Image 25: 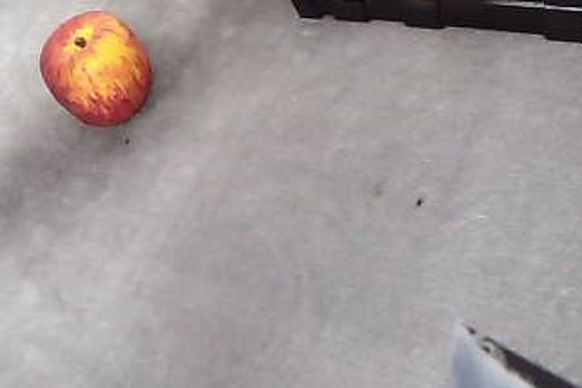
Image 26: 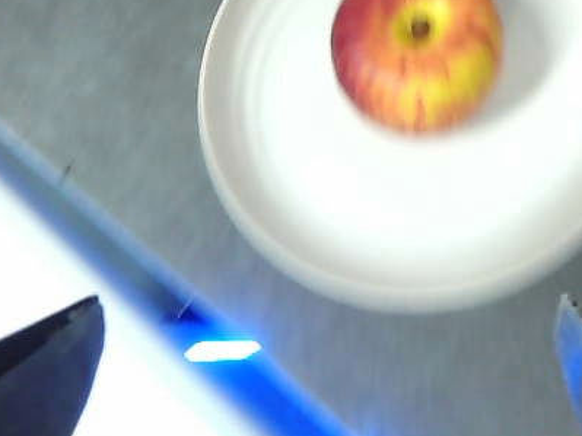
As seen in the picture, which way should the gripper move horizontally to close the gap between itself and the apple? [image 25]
Left
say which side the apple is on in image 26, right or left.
Right
